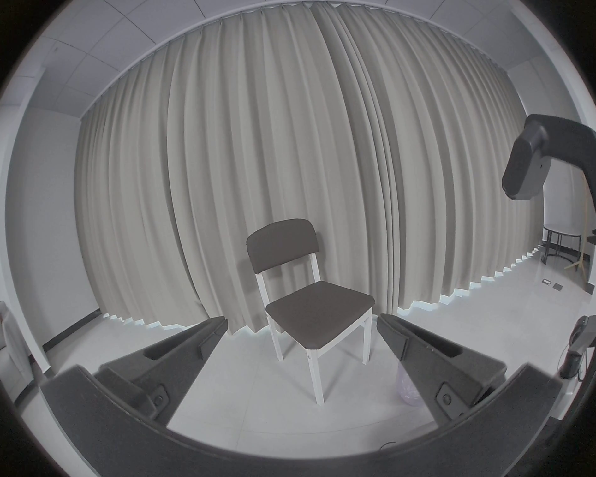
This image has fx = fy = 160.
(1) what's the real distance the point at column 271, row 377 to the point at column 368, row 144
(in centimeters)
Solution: Somewhere around 145.6 cm.
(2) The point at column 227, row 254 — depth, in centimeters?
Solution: Roughly 104.0 cm from the viewpoint.
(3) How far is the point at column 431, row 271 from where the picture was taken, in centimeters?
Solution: Around 98.8 cm.
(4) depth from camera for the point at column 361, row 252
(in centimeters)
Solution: Looks like 96.6 cm.
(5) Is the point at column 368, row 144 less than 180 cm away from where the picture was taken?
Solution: Yes.
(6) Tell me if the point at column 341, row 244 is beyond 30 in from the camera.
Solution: Yes.
